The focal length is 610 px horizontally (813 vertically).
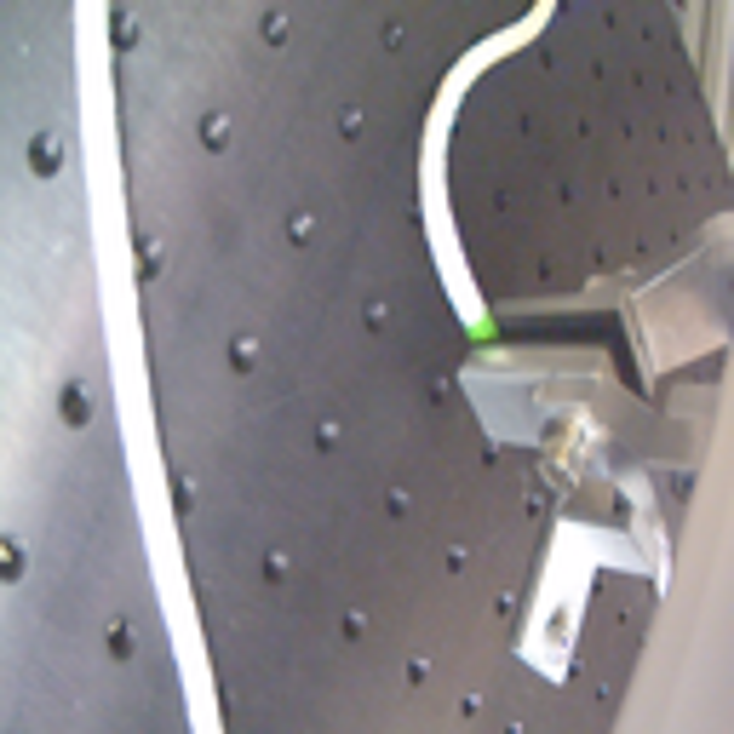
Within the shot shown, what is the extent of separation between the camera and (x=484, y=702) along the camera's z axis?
0.538ft

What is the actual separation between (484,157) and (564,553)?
0.308ft

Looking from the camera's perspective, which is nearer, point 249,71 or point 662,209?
point 249,71

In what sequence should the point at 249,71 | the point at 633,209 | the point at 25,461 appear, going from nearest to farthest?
1. the point at 25,461
2. the point at 249,71
3. the point at 633,209

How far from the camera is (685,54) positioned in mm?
260

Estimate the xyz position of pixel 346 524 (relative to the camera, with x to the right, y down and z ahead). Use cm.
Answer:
(-0.4, 2.6, 13.5)

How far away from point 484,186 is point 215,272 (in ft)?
0.270

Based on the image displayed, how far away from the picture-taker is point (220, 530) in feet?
0.384

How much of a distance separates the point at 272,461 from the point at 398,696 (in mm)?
58

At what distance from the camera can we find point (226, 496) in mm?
118

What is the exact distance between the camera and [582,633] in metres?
0.195

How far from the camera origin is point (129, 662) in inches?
4.10

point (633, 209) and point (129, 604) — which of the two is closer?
point (129, 604)

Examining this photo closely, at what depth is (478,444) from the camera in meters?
0.161

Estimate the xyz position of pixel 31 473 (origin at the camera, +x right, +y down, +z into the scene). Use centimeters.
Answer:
(-5.7, 1.3, 9.5)

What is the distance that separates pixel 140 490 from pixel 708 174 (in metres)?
0.286

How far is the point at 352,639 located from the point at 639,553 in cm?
9.1

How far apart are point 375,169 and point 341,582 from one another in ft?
0.236

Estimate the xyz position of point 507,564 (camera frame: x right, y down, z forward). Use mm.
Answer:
(41, 42, 169)

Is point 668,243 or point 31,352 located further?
point 668,243

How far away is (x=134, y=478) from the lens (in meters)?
0.106

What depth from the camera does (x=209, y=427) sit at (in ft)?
0.380

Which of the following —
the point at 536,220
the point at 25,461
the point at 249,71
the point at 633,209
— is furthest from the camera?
the point at 633,209
